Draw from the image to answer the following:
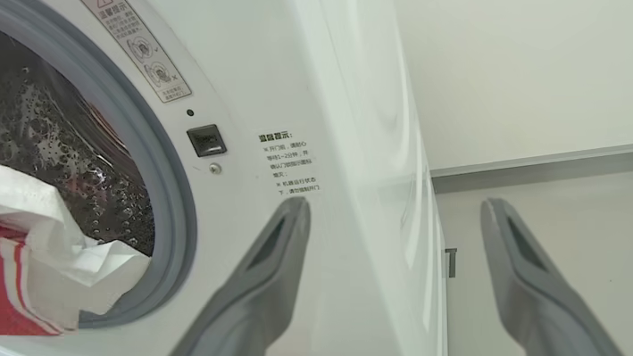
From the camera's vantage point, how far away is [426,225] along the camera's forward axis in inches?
22.69

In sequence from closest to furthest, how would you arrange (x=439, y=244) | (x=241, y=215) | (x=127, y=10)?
1. (x=127, y=10)
2. (x=241, y=215)
3. (x=439, y=244)

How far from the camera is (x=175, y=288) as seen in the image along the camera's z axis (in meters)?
0.390

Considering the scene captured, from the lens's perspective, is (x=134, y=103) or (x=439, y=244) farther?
(x=439, y=244)

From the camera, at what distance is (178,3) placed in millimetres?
241

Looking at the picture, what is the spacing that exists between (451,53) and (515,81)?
0.135 metres

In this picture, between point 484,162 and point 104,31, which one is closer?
point 104,31

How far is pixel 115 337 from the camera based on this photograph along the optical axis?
1.464 feet

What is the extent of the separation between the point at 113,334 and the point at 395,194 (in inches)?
11.68

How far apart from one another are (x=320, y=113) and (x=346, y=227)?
0.270ft

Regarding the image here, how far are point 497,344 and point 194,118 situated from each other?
536 millimetres

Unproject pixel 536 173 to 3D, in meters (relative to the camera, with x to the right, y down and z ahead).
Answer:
(0.496, -0.009, 0.943)

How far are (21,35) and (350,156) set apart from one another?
21.3 cm

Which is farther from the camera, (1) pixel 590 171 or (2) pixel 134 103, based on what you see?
(1) pixel 590 171

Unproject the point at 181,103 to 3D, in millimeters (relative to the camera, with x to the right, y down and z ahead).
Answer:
(-84, -48, 294)

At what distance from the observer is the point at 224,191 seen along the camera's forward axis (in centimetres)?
32.4

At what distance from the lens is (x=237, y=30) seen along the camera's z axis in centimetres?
24.3

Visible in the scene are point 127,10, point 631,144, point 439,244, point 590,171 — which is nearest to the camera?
point 127,10

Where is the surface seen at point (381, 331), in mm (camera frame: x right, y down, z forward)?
(52, 121, 345)

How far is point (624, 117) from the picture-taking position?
77.4cm

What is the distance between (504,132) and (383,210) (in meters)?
0.612

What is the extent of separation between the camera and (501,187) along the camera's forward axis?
92.9 cm

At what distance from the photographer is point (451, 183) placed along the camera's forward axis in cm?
101.2
